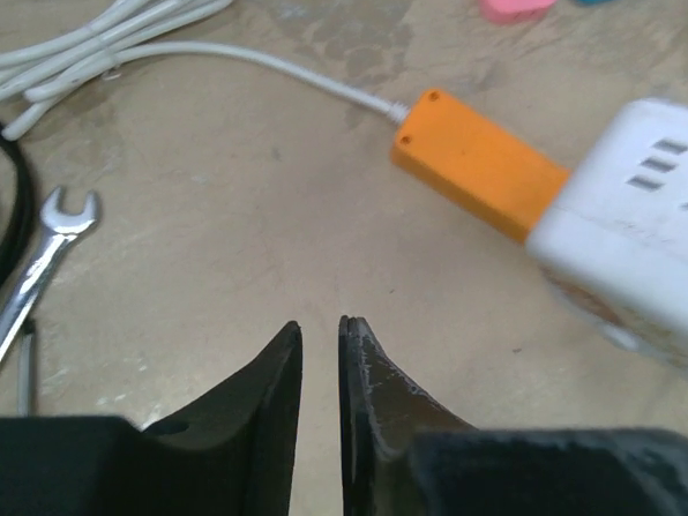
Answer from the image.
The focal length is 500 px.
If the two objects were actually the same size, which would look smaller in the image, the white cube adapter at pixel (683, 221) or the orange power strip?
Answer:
the orange power strip
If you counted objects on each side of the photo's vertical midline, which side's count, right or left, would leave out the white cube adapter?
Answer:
left
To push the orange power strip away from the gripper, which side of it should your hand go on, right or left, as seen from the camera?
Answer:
left
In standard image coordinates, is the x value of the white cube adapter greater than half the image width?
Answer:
yes
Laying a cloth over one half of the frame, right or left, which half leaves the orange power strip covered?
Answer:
right
